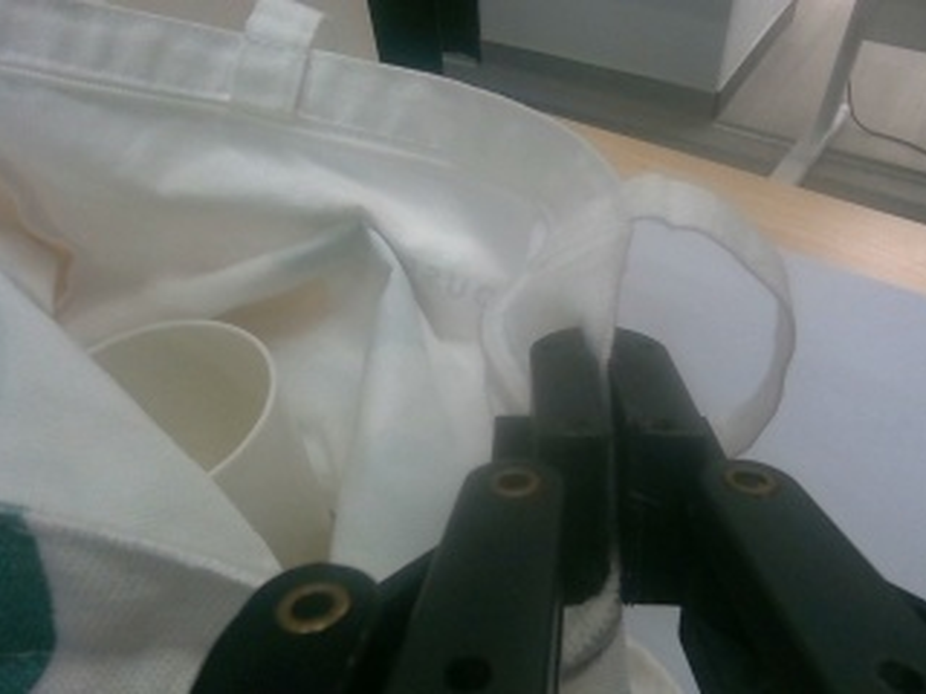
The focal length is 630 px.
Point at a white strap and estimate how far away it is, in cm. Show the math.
Position in the image: (267, 73)
Edge pixels: (240, 46), (304, 64)
Apparent size = √((304 - 240)² + (64 - 46)²) = 66 px
Actual size ≈ 2.3 cm
Depth = focal length · actual size / apparent size = 630 · 2.3 / 66 = 22.0 cm
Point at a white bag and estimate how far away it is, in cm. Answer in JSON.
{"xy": [186, 172], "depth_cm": 22.5}
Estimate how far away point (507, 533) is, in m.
0.064
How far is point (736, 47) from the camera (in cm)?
162.8
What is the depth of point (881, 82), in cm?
175.4
